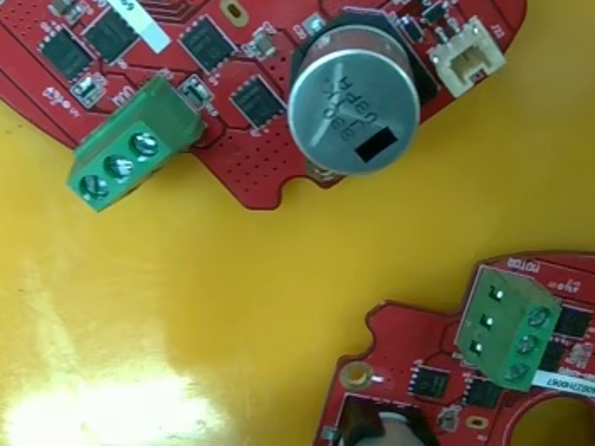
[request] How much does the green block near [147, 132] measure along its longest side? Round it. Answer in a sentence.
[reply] The length of the green block near [147, 132] is about 2 cm.
